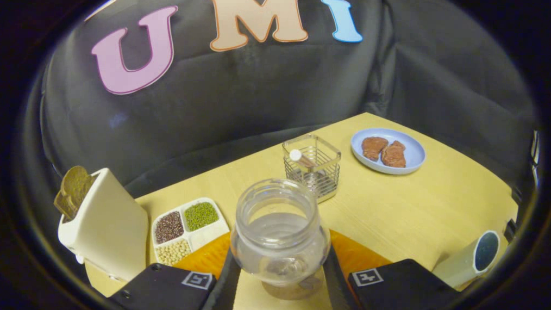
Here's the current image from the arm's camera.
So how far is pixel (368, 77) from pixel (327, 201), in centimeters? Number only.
72.2

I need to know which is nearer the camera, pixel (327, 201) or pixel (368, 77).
pixel (327, 201)

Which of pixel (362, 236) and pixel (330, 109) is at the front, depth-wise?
pixel (362, 236)

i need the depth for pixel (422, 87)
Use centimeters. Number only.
64.3

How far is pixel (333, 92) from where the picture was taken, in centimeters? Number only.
63.0

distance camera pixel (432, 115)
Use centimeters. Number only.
64.4

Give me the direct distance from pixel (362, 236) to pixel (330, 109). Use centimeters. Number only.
56.9

